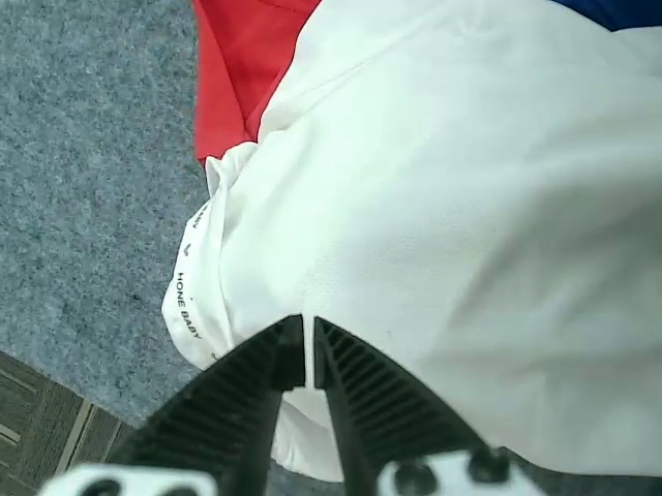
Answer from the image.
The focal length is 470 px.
distance from camera to the white shirt seen at <465, 206>, in centimetres? Round it. Answer: 14 cm
Which is nearer to the camera, would you say: the spot at <36, 450> or the spot at <138, 205>? Answer: the spot at <138, 205>
Now determine: the spot at <317, 25> or the spot at <558, 74>, which is farther from the camera? Answer: the spot at <317, 25>
Could you check which is nearer to the camera, the red shirt seen at <237, 73> or the spot at <254, 187>? Answer: the spot at <254, 187>
Does the spot at <52, 430> lie farther from the camera than the spot at <128, 223>? (Y/N) Answer: Y
Distance from the spot at <36, 450> to the white shirt seen at <465, 206>, in centimetres? Round it. Answer: 138 cm
